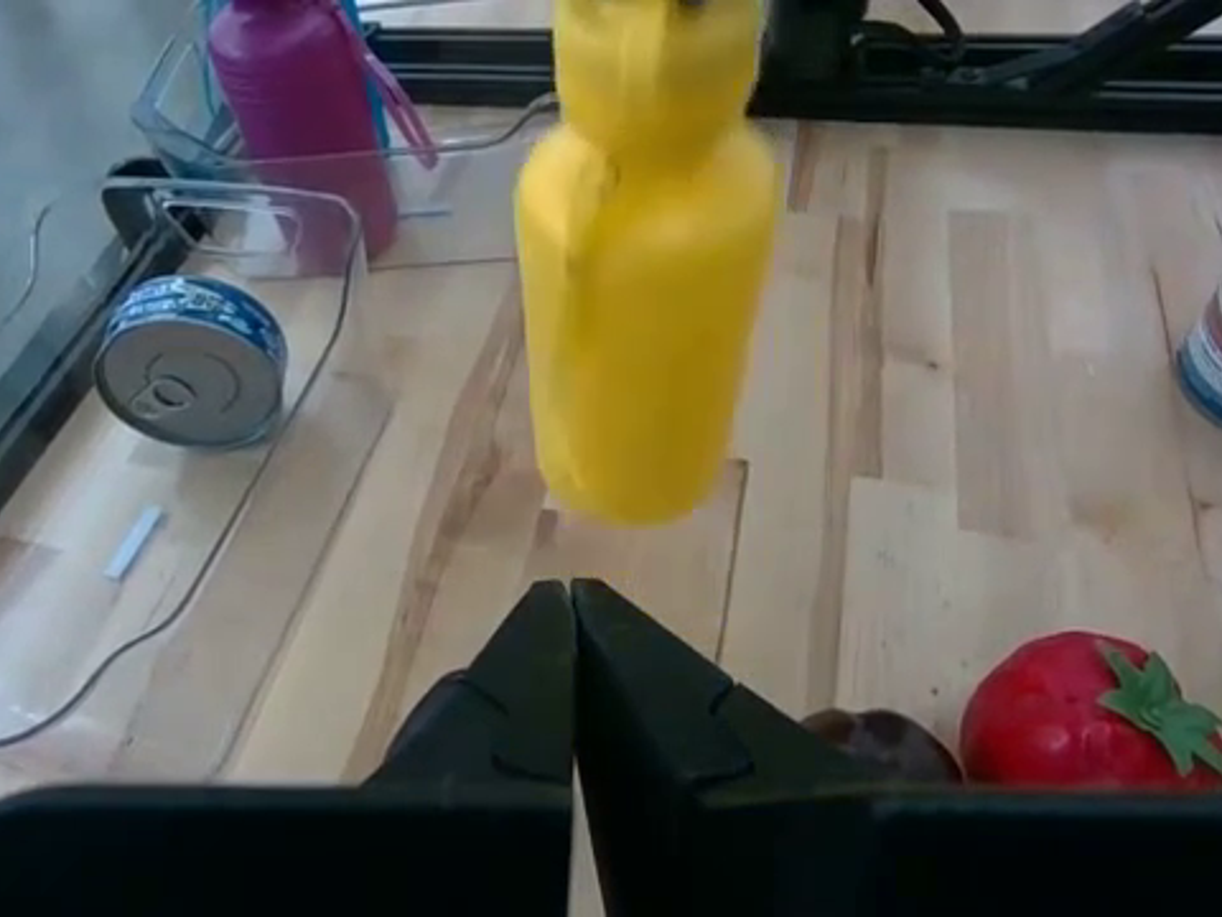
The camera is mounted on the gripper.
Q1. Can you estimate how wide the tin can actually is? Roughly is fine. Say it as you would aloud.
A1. Nine centimetres.

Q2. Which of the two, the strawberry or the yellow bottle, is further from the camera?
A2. The strawberry.

